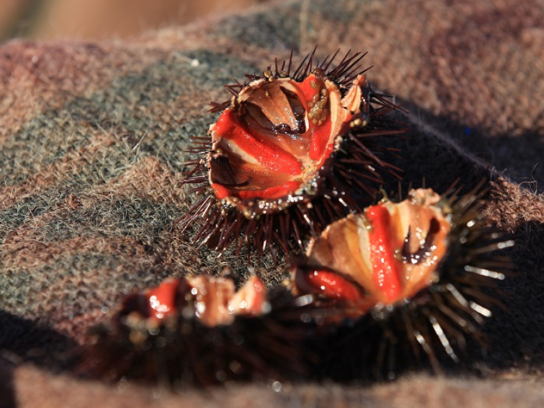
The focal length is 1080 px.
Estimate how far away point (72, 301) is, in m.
0.32
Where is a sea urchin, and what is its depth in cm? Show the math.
Location: (289, 155)
Edges: (195, 237), (370, 87)
Size in pixels = √((370 − 195)² + (237 − 87)²) = 230 px
True size ≈ 7.3 cm
Distance from the camera = focal length × true size / size in pixels = 1080 × 7.3 / 230 = 34.3 cm
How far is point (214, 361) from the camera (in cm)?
27.2
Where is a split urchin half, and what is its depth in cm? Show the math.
Location: (201, 336)
Edges: (85, 348), (306, 329)
Size in pixels = √((306 − 85)² + (348 − 329)²) = 222 px
True size ≈ 5.6 cm
Distance from the camera = focal length × true size / size in pixels = 1080 × 5.6 / 222 = 27.2 cm
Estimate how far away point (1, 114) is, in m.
0.40
